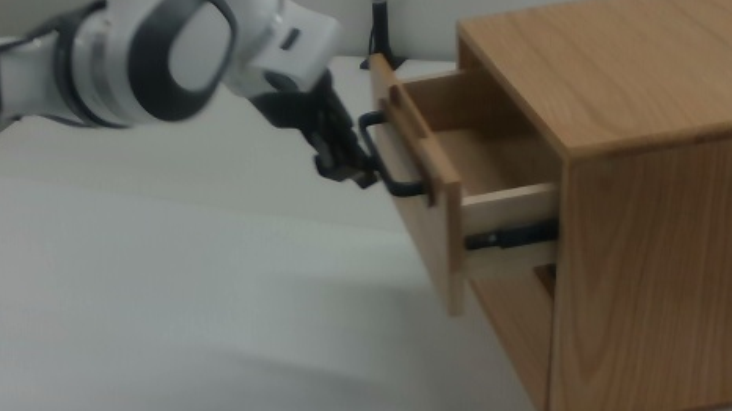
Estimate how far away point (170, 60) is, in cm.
71.6
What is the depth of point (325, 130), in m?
0.87
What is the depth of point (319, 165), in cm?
87.4
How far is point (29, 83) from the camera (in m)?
0.78
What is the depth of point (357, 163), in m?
0.91
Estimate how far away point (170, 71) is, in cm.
71.7
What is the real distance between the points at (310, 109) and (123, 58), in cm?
20.6
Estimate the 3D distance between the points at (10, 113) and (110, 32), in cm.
11.2
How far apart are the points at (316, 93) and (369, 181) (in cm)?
13.2
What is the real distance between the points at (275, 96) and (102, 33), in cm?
17.6
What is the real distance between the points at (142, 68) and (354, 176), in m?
0.30
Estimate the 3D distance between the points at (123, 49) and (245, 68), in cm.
12.7
